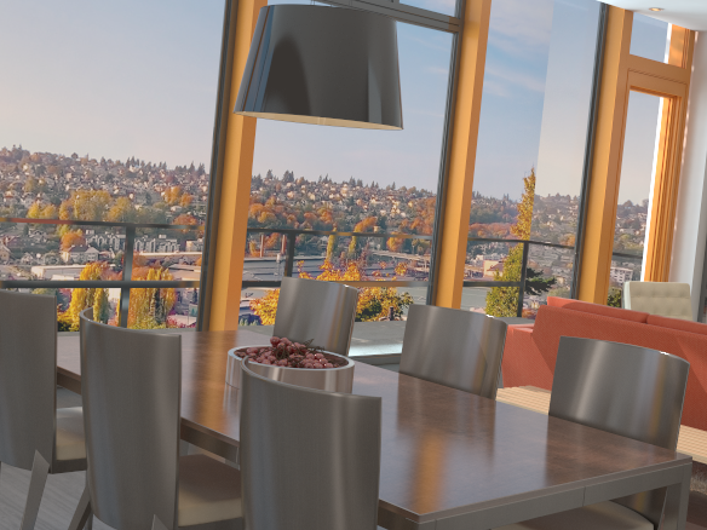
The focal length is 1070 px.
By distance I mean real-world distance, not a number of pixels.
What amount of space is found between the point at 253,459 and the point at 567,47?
25.1 feet

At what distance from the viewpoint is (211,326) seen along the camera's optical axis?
7.10 meters

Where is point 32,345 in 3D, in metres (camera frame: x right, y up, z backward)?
(-1.02, -0.25, -3.40)

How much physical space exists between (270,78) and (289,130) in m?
4.12

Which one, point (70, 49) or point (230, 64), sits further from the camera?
point (230, 64)

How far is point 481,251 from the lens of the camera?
8983 millimetres

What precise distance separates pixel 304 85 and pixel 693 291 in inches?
322

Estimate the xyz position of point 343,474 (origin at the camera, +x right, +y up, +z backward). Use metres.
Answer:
(-0.02, -0.46, -2.35)

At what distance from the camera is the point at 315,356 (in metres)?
3.60

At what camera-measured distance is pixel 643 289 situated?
8162mm

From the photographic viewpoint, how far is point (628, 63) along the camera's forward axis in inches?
385

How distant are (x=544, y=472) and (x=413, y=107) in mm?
5655

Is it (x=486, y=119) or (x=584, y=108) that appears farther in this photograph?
(x=584, y=108)

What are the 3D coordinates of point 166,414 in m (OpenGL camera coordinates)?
(-0.51, -0.40, -2.91)

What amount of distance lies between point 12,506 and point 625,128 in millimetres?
7147

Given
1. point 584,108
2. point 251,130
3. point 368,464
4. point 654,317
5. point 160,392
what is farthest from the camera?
point 584,108

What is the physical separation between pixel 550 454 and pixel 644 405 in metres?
0.59

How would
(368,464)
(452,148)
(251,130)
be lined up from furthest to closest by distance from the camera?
(452,148) → (251,130) → (368,464)

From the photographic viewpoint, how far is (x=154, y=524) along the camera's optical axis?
2.96 meters

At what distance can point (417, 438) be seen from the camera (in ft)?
10.0

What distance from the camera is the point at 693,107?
34.7 ft

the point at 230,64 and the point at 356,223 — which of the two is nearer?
the point at 230,64

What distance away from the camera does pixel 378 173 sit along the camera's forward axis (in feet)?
26.4
